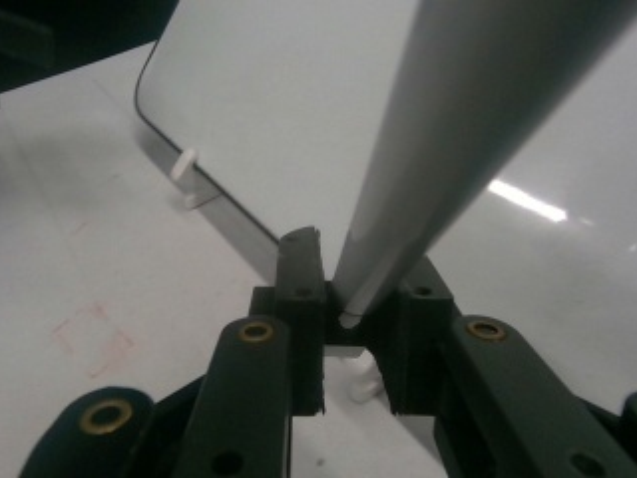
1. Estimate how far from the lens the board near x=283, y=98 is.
22.9 centimeters
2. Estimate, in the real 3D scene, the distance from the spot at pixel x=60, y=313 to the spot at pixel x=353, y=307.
21.1 centimeters
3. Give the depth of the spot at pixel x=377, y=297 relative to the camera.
8.1 centimeters
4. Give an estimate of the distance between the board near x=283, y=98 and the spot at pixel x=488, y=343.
19.0 centimeters
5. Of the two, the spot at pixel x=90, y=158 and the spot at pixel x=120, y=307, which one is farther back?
The spot at pixel x=90, y=158
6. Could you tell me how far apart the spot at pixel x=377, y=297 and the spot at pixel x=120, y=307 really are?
19.4 centimeters
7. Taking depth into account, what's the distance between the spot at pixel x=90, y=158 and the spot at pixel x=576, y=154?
33.8 centimeters
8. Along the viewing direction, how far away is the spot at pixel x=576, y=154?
14.0 centimeters
